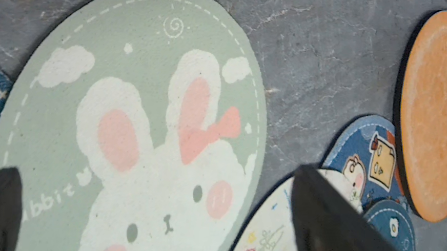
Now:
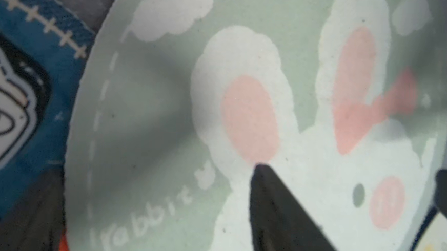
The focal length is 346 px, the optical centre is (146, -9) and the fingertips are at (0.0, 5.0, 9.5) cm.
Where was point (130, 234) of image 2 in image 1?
[29, 215]
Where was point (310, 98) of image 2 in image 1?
[162, 125]
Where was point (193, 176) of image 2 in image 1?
[75, 177]
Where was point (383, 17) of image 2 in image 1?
[215, 71]
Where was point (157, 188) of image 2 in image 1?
[50, 184]
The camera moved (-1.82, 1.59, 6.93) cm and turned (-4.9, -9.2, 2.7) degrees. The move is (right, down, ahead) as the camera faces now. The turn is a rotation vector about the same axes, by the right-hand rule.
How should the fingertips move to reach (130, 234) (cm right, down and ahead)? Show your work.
Same point in image 1: (29, 215)
Lens distortion: small, but non-square pixels can throw off triangulation
Estimated depth ≈ 10.6 cm
Right of the camera ≈ -0.5 cm
Down from the camera ≈ 7.0 cm
From the fingertips = (right, down, depth) − fingertips = (-0.5, 7.0, 10.6) − (0.0, 5.0, 9.5) = (-0.5, 2.0, 1.1) cm
Between the fingers? no
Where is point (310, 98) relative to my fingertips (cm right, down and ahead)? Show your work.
Same point in image 1: (162, 125)
Lens distortion: small
With the camera's turn undone = (162, 125) rotated by (4.9, 9.2, -2.7) degrees = (223, 92)
Disparity in x = 223 − 310 = -87 px
Pixels from centre = 223 − 146 = 77 px
Depth = (focal length × move right − pixels from centre × move ahead) ÷ disparity = (346 × (-1.82) − 77 × 6.93) ÷ (-87) = (-629.72 − 533.61) ÷ (-87) = -1163.33 ÷ (-87) = 13.4 cm
Right of the camera ≈ 6.3 cm
Down from the camera ≈ 3.9 cm
From the fingertips = (right, down, depth) − fingertips = (6.3, 3.9, 13.4) − (0.0, 5.0, 9.5) = (6.3, -1.1, 3.9) cm
Between the fingers? no
